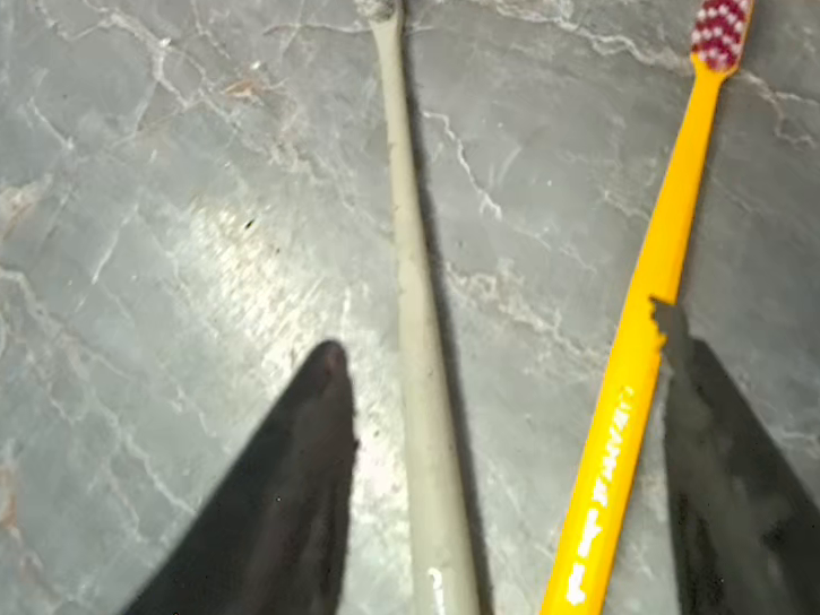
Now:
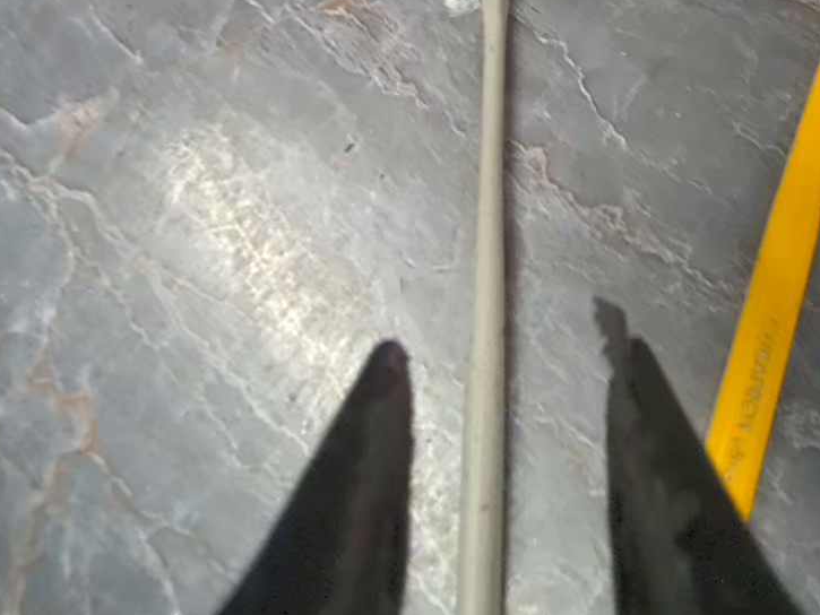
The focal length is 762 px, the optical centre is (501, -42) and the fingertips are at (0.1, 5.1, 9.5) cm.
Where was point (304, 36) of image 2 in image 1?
[214, 119]
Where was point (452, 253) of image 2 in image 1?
[340, 326]
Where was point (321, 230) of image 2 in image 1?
[221, 304]
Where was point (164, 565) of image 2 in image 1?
out of view
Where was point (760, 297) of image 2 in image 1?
[619, 367]
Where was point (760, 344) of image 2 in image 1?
[617, 416]
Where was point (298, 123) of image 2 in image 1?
[204, 201]
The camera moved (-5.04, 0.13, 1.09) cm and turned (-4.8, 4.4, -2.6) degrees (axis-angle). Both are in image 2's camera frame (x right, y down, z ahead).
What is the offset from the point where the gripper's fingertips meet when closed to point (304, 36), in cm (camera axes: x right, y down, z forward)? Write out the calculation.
Match in image 1: (214, 119)
Lens distortion: small
Corrected for the turn = (214, 119) rotated by (4.8, -4.4, 2.6) degrees = (144, 43)
Disparity in x = 144 - 304 = -160 px
Pixels from centre = 144 - 501 = -357 px
Depth = (focal length * move right - pixels from centre * move ahead) / disparity = (762 * (-5.04) - (-357) * 1.09) / (-160) = (-3840.48 - (-389.13)) / (-160) = -3451.35 / (-160) = 21.6 cm
Right of the camera = (x - centre x) * depth / focal length = (304 - 501) * 21.6 / 762 = -5.6 cm
Down from the camera = (y - centre y) * depth / focal length = (36 - (-42)) * 21.6 / 762 = 2.2 cm
Offset = (right, down, depth) - fingertips = (-5.6, 2.2, 21.6) - (0.1, 5.1, 9.5) = (-5.7, -2.9, 12.1) cm
Is that point where the fingertips would close? no
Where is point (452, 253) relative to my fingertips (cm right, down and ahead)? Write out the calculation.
Match in image 1: (340, 326)
Lens distortion: small
Corrected for the turn = (340, 326) rotated by (4.8, -4.4, 2.6) degrees = (270, 248)
Disparity in x = 270 - 452 = -182 px
Pixels from centre = 270 - 501 = -231 px
Depth = (focal length * move right - pixels from centre * move ahead) / disparity = (762 * (-5.04) - (-231) * 1.09) / (-182) = (-3840.48 - (-251.79)) / (-182) = -3588.69 / (-182) = 19.7 cm
Right of the camera ~ -1.3 cm
Down from the camera ~ 7.1 cm
Offset = (right, down, depth) - fingertips = (-1.3, 7.1, 19.7) - (0.1, 5.1, 9.5) = (-1.4, 2.0, 10.2) cm
Is that point where the fingertips would close? no
